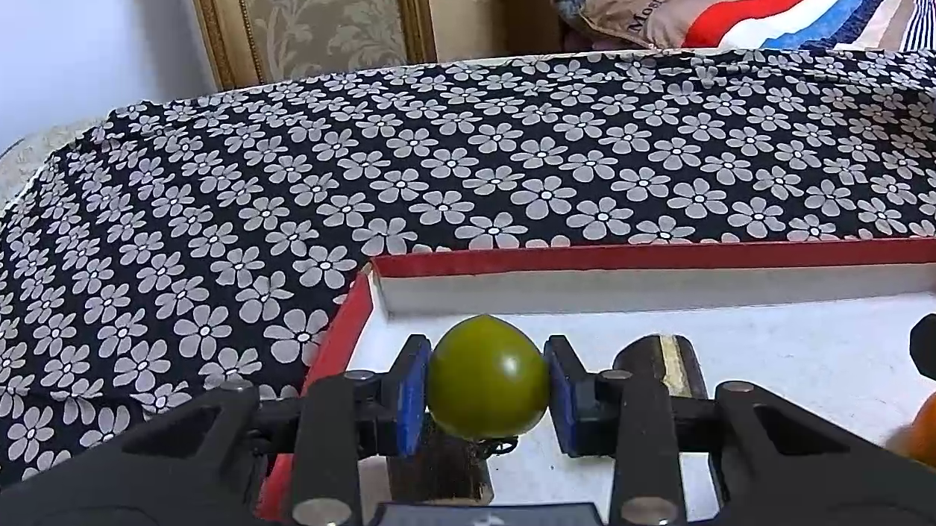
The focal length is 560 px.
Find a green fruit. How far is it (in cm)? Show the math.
Position in the image: (485, 372)
Endpoints: (488, 315), (488, 438)
Span in pixels = 438 - 315 = 123 px
Physical span ~ 3.2 cm
Depth = focal length * physical span / span in pixels = 560 * 3.2 / 123 = 14.6 cm
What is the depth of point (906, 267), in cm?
22.2
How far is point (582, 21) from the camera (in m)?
1.018
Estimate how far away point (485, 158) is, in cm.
38.7
